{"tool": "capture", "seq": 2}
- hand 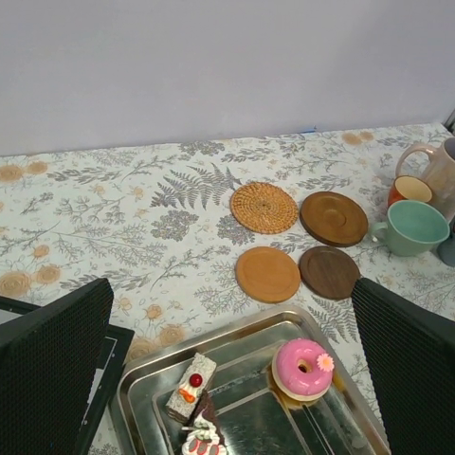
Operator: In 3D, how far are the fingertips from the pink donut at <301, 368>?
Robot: 360mm
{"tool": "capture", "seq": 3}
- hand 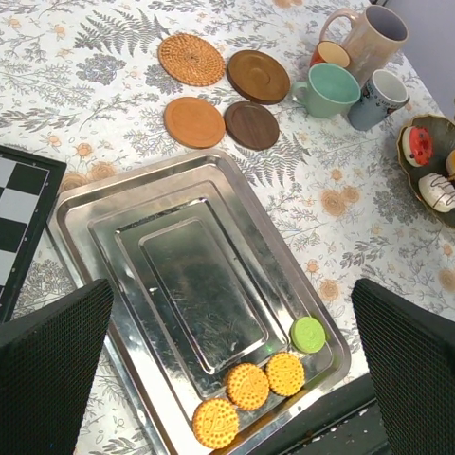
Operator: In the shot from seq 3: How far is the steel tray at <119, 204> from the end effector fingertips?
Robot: 380mm
